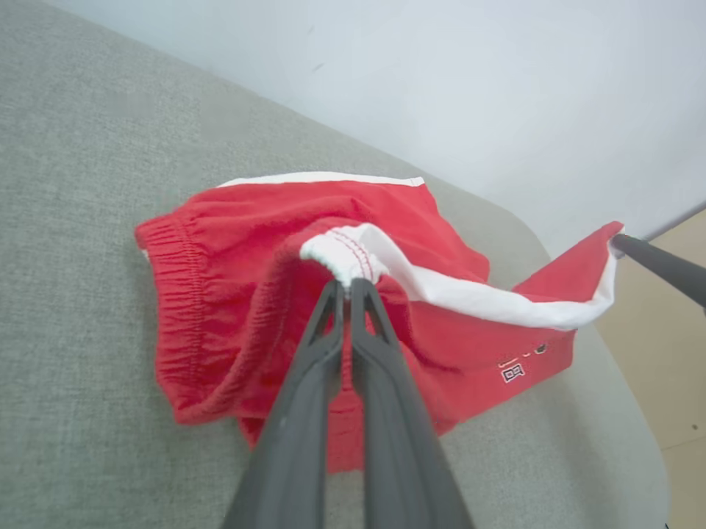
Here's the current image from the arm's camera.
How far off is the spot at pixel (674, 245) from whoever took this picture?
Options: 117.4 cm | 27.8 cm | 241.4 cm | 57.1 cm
117.4 cm
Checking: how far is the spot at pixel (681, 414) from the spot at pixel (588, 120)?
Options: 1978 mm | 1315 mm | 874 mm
874 mm
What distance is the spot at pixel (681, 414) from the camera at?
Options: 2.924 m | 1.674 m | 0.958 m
0.958 m
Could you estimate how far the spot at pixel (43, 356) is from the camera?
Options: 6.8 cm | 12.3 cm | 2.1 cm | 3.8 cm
12.3 cm
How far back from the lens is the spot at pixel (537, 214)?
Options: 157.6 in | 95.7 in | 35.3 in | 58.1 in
35.3 in
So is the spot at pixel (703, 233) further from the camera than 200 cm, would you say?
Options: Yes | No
No
